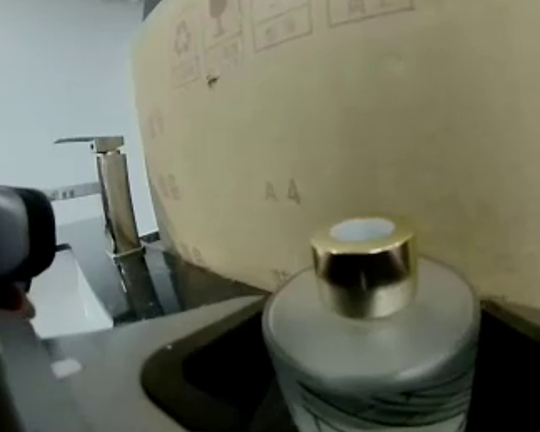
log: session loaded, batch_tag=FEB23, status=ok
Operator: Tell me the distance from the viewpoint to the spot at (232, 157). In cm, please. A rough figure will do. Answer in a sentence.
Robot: From the viewpoint of this photo, the spot at (232, 157) is 21 centimeters away.
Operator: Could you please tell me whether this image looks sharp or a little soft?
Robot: The image looks rather soft, with fine details and printed marks appearing blurry.
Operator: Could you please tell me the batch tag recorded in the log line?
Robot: FEB23
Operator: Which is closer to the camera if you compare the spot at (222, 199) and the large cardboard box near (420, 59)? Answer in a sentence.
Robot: Between the large cardboard box near (420, 59) and the spot at (222, 199), the nearer to the camera turns out to be the large cardboard box near (420, 59).
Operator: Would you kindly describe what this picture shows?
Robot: A glass bottle with a gold-coloured collar stands in front of a big cardboard surface, with a shiny metal tap and a dark counter to the left.
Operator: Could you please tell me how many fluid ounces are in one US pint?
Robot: 16 US fluid ounces
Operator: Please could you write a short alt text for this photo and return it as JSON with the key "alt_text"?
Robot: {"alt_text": "A bottle with a gold-coloured neck in front of brown cardboard, with a metal tap on the left"}
